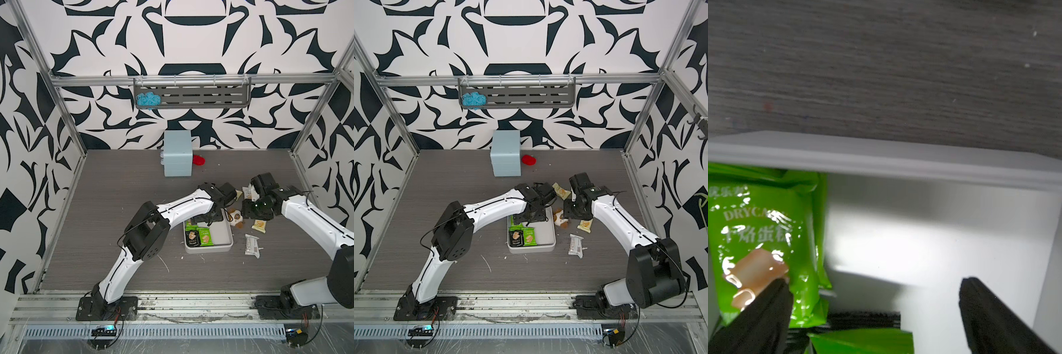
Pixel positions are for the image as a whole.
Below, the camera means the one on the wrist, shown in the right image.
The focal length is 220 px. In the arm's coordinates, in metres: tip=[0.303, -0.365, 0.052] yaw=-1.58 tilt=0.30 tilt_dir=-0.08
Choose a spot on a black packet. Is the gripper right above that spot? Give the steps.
Black packet: pixel (863, 318)
Spot straight below the gripper: (865, 253)
Error right in the image ≈ -0.002 m
Error up in the image ≈ -0.036 m
Image right, in the arm's axes = (cos(yaw), sin(yaw)) = (cos(-1.58), sin(-1.58)) = (-0.009, -1.000)
Image up, in the arm's axes = (-sin(yaw), cos(yaw)) = (1.000, -0.009)
Move = error right × image right + error up × image up = -0.002 × (-0.009, -1.000) + (-0.036) × (1.000, -0.009) = (-0.036, 0.002) m
Target = tip + move = (0.303, -0.365) + (-0.036, 0.002) = (0.267, -0.363) m
Length of the move = √((-0.036)² + 0.002²) = 0.036 m
Lined up (within 0.02 m)? 0.036 ≥ 0.02, so no
